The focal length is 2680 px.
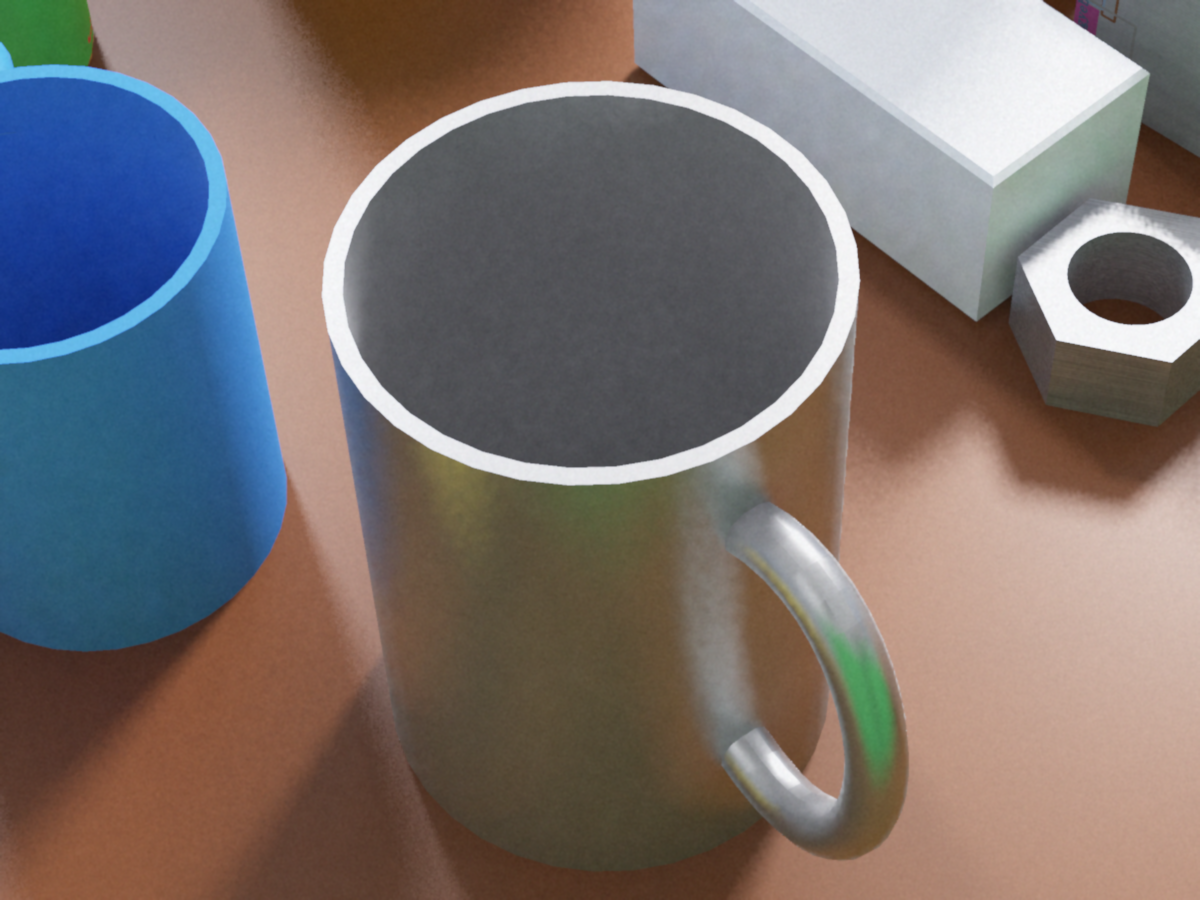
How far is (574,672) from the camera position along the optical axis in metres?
0.421

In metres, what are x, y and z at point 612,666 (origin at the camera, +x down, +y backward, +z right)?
(0.034, -0.419, 0.002)

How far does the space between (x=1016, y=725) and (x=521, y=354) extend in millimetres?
113

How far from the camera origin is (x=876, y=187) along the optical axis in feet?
1.788

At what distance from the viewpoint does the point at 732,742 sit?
17.66 inches

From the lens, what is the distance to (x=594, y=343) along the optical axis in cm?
47.8

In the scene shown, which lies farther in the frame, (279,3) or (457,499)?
(279,3)

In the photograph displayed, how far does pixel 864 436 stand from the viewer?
52.9 centimetres

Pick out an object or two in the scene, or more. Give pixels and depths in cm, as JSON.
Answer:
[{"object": "mug", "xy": [632, 586], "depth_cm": 40.2}]

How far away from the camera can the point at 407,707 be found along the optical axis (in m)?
0.465

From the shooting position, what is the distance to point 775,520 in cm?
39.6

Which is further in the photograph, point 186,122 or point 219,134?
point 219,134

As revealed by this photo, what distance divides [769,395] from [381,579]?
7.8cm

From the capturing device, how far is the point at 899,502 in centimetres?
51.9

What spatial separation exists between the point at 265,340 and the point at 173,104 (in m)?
0.086

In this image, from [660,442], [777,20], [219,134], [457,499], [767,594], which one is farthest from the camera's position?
[219,134]

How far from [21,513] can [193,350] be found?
0.044 metres

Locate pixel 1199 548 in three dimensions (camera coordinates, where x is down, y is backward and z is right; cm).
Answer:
(1.9, -51.0, 11.4)
